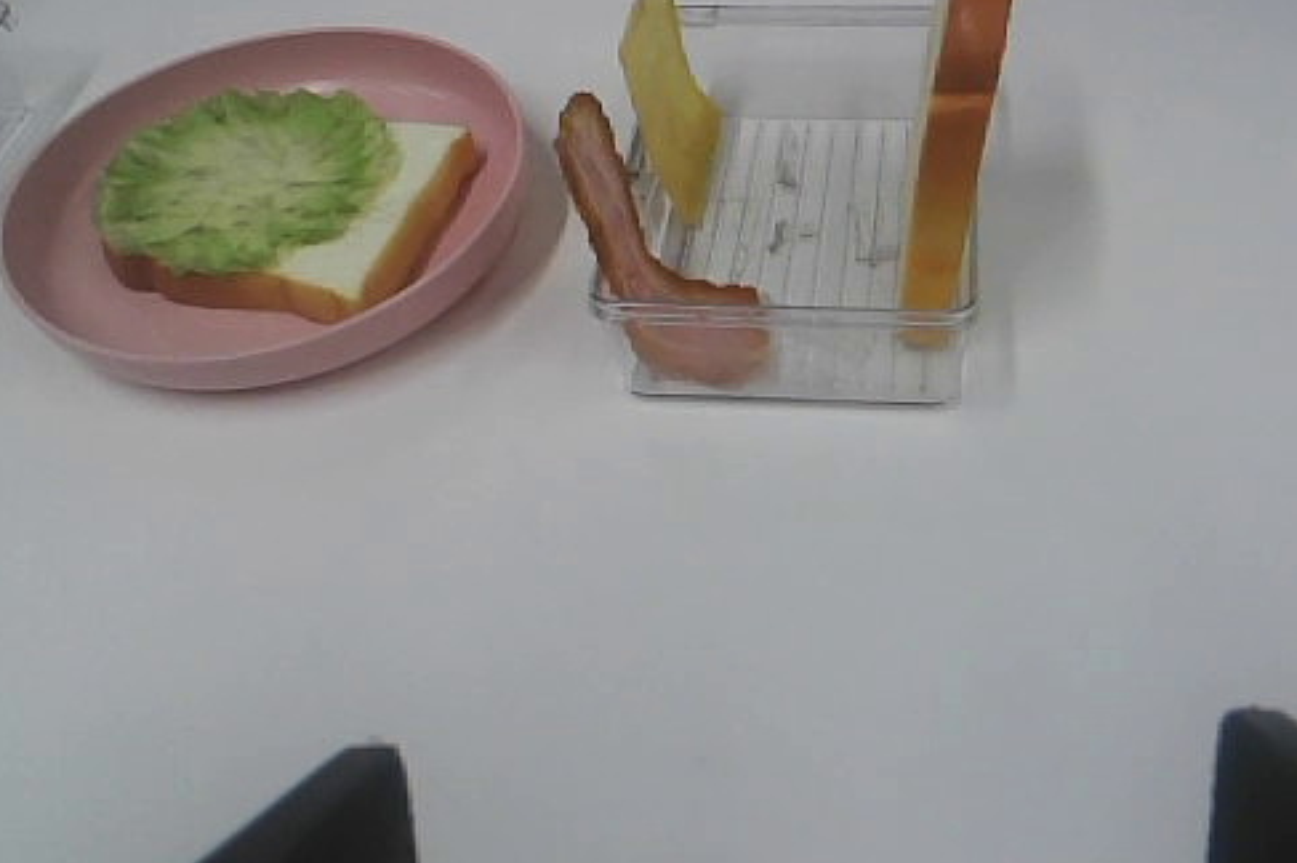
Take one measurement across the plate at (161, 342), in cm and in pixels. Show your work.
True size ≈ 19.9 cm
Edge pixels: (9, 285), (523, 137)
Size in pixels = √((523 − 9)² + (285 − 137)²) = 535 px
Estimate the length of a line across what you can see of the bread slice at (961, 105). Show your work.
True size ≈ 2.2 cm
Edge pixels: (924, 99), (992, 111)
Size in pixels = √((992 − 924)² + (111 − 99)²) = 69 px
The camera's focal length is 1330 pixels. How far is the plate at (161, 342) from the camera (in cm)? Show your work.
Depth = focal length × true size ÷ size in pixels = 1330 × 19.9 ÷ 535 = 49.5 cm
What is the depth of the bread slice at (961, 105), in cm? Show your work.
Depth = focal length × true size ÷ size in pixels = 1330 × 2.2 ÷ 69 = 42.4 cm
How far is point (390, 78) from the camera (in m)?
0.599
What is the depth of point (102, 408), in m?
0.493
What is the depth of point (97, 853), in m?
0.378
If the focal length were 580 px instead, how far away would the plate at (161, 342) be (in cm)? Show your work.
Depth = focal length × true size ÷ size in pixels = 580 × 19.9 ÷ 535 = 21.6 cm
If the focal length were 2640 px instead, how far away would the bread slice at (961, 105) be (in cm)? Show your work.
Depth = focal length × true size ÷ size in pixels = 2640 × 2.2 ÷ 69 = 84.2 cm
